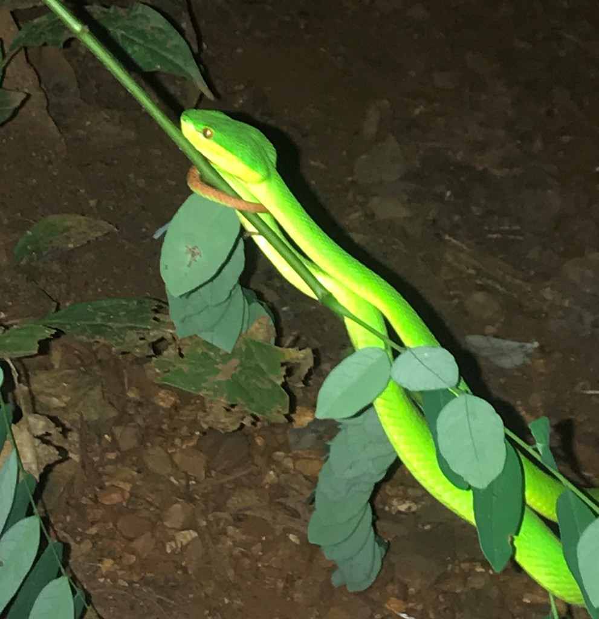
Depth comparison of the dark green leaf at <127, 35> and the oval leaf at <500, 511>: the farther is the dark green leaf.
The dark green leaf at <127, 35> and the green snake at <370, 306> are 172 millimeters apart.
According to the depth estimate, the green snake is 401 millimeters from the camera.
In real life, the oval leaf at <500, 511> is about 40 millimeters long.
